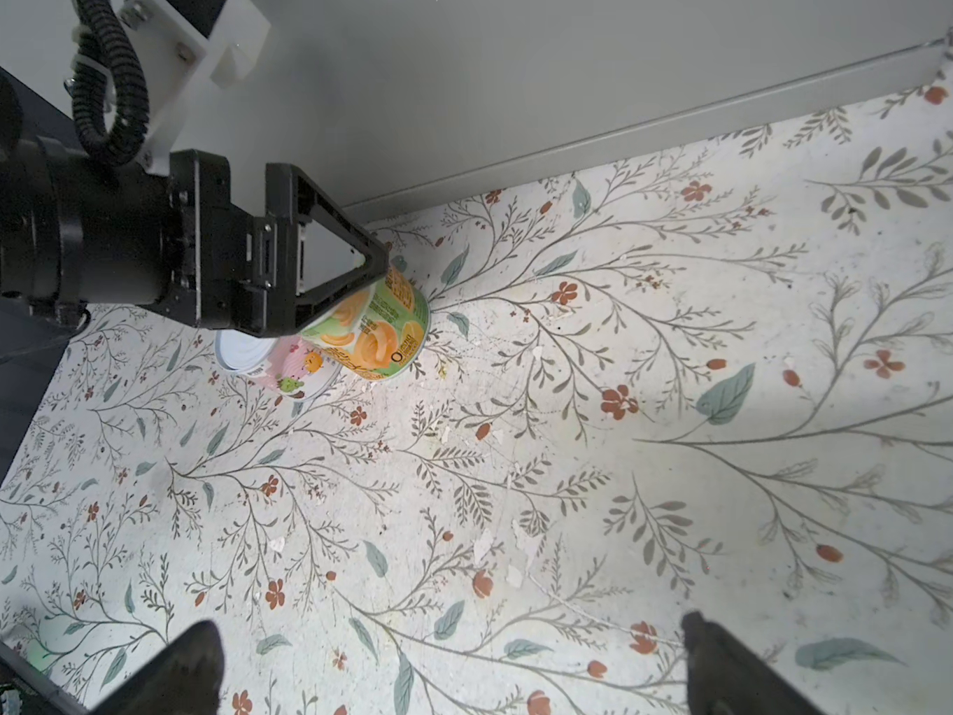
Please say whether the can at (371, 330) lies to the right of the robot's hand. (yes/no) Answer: No.
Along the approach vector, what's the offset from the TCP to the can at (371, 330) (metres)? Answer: 0.217 metres.
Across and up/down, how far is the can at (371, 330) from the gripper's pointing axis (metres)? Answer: Left: 0.050 metres, down: 0.020 metres.
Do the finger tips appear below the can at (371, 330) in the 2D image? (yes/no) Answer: Yes.
